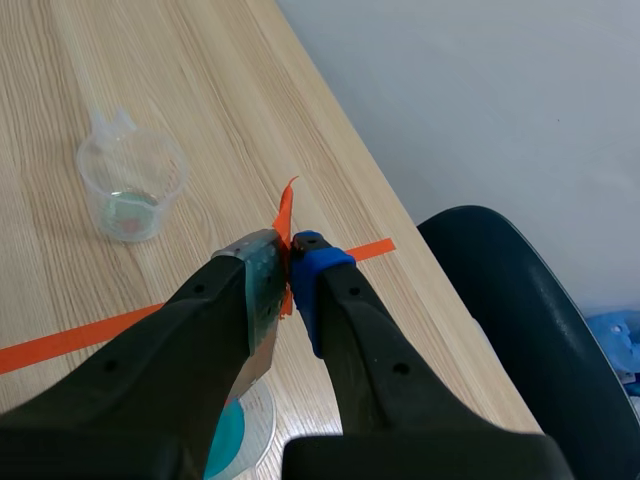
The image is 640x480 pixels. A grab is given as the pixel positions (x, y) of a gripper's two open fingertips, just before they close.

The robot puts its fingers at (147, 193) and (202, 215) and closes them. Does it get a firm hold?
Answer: Yes

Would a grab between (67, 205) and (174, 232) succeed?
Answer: No

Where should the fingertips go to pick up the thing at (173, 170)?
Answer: [[97, 150], [189, 177]]

